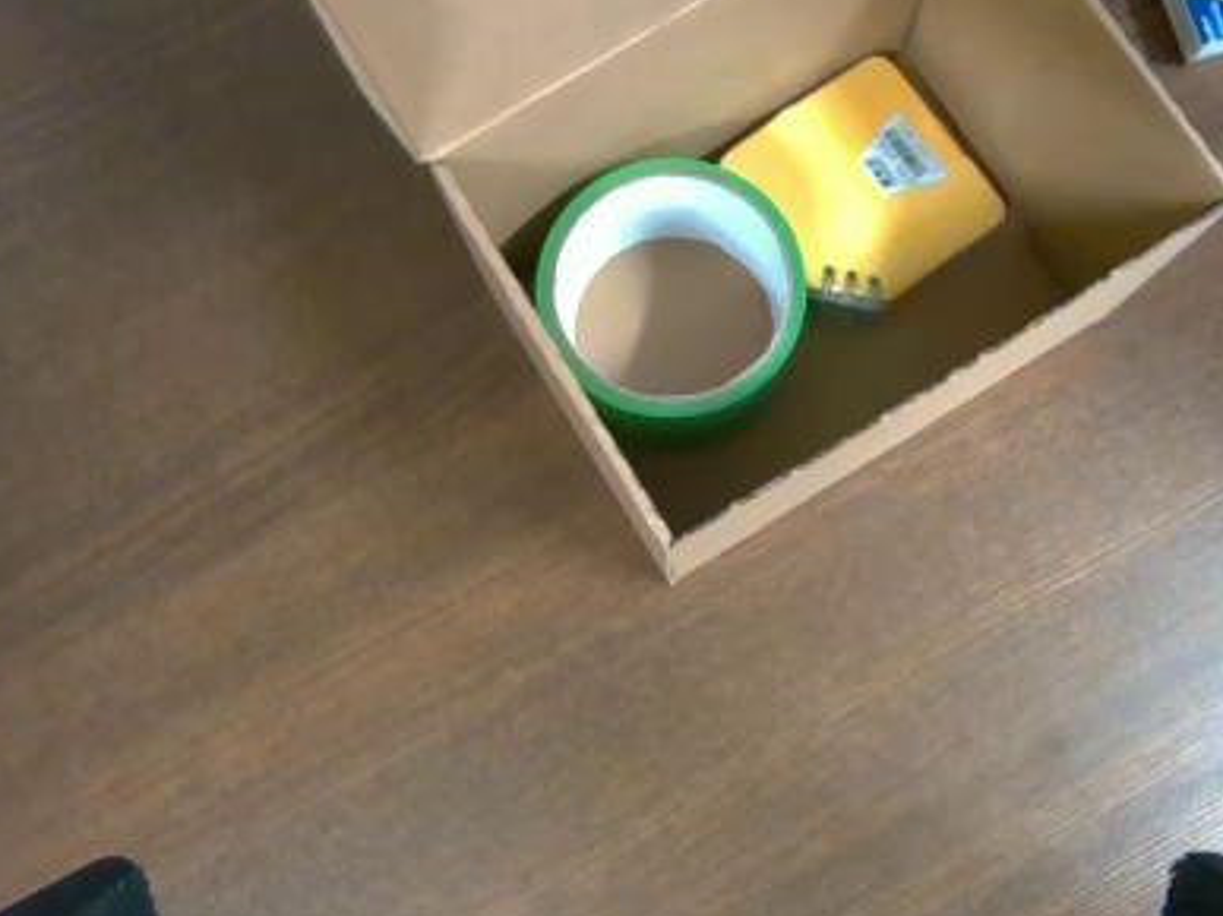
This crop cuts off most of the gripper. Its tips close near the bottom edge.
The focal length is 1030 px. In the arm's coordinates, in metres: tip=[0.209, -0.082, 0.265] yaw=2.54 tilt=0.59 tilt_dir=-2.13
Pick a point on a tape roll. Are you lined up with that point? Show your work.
Tape roll: pixel (652, 200)
Spot straight below the gripper: (692, 743)
Offset right in the image: about -0.015 m
Offset up in the image: about 0.190 m
Image right, in the arm's axes = (cos(yaw), sin(yaw)) = (cos(2.54), sin(2.54)) = (-0.824, 0.566)
Image up, in the arm's axes = (-sin(yaw), cos(yaw)) = (-0.566, -0.824)
Move = offset right * image right + offset up * image up = -0.015 * (-0.824, 0.566) + 0.190 * (-0.566, -0.824) = (-0.095, -0.165) m
Goal = tip + move = (0.209, -0.082) + (-0.095, -0.165) = (0.114, -0.247) m
Length of the move = sqrt((-0.095)^2 + (-0.165)^2) = 0.190 m
Lined up (within 0.02 m)? 0.190 >= 0.02, so no
